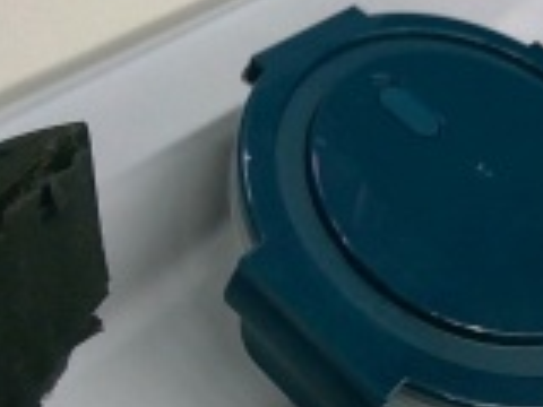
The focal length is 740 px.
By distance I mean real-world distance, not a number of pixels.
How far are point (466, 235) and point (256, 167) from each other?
0.201 ft

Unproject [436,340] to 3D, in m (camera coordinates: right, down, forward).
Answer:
(0.042, 0.035, 0.186)

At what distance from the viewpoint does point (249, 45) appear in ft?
1.080

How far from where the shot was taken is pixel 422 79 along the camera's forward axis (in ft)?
0.776

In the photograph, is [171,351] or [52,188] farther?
[171,351]

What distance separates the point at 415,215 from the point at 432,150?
0.026 meters

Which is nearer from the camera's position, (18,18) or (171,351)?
(171,351)

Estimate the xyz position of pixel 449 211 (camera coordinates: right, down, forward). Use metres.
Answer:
(0.051, 0.003, 0.207)

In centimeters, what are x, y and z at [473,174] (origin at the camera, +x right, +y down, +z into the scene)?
(6.1, -0.9, 21.6)

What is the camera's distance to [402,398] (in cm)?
18.1

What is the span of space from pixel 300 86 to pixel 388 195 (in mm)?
47

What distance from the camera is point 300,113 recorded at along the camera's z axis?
22.1cm

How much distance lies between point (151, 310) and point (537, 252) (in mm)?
124

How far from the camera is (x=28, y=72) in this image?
28.1cm

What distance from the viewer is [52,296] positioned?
0.271 feet

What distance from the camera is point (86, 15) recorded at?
0.990ft

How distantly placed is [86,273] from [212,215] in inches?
7.37

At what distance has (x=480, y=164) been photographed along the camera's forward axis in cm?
21.9

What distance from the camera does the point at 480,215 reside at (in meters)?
0.208

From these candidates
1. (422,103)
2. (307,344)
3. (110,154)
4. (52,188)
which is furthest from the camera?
(110,154)

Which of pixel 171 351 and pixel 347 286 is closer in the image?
pixel 347 286

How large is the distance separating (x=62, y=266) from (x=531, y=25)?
1.167ft

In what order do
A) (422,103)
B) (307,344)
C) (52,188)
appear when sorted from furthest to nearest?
(422,103) → (307,344) → (52,188)
